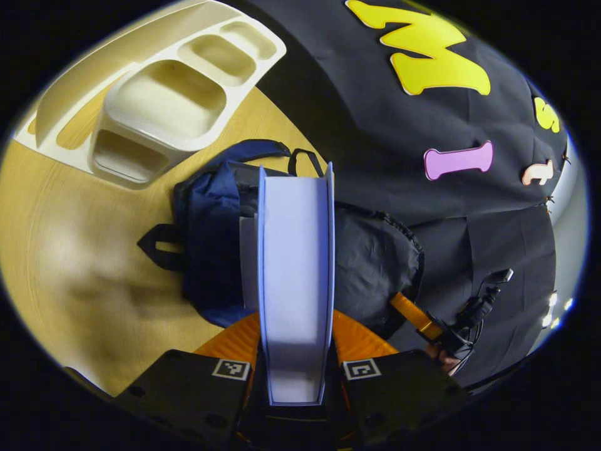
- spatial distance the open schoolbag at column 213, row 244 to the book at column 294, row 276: 17.3 centimetres
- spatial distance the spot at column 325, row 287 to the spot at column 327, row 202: 5.5 centimetres
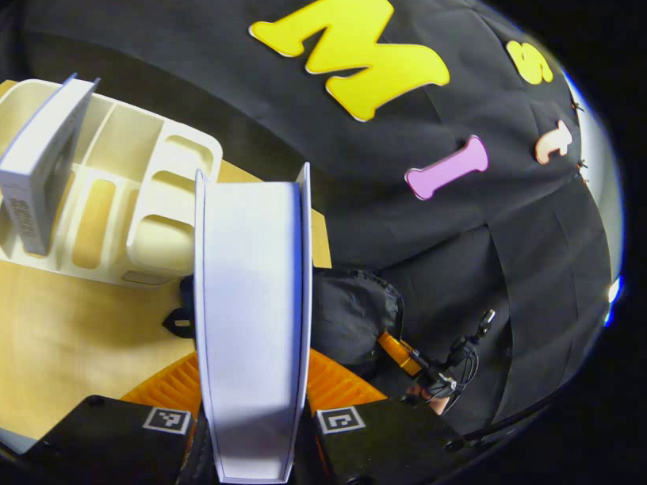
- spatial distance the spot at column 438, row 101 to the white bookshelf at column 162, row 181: 58.8 centimetres
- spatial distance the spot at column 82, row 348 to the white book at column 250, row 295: 34.9 centimetres
